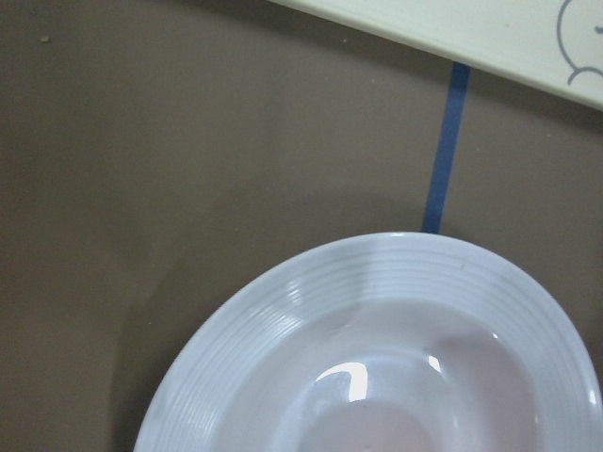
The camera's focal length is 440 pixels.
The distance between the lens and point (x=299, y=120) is 0.21 metres.
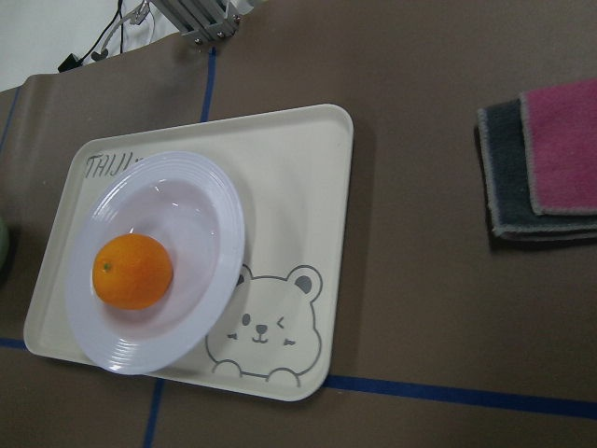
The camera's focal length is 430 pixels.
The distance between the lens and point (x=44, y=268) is 0.51 metres.
